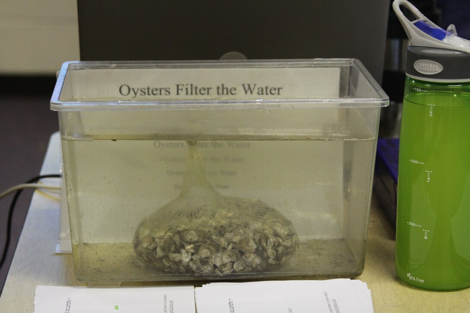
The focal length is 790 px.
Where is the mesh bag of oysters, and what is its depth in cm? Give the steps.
Pixel: (214, 230)
Opposite edges: (139, 224), (298, 240)
Span in the image = sqrt((298 - 139)**2 + (240 - 224)**2) = 160 px
Actual span ~ 15.8 cm
Distance = focal length * actual span / span in the image = 790 * 15.8 / 160 = 78.0 cm
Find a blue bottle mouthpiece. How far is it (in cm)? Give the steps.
Pixel: (430, 30)
Opposite edges: (414, 22), (445, 36)
Span in the image = sqrt((445 - 414)**2 + (36 - 22)**2) = 34 px
Actual span ~ 3.2 cm
Distance = focal length * actual span / span in the image = 790 * 3.2 / 34 = 74.4 cm
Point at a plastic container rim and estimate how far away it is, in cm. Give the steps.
Pixel: (217, 102)
Opposite edges: (55, 89), (379, 86)
Span in the image = sqrt((379 - 55)**2 + (89 - 86)**2) = 324 px
Actual span ~ 30.8 cm
Distance = focal length * actual span / span in the image = 790 * 30.8 / 324 = 75.1 cm
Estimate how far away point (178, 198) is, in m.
0.783
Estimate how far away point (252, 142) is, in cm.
77.4
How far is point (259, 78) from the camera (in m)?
0.879
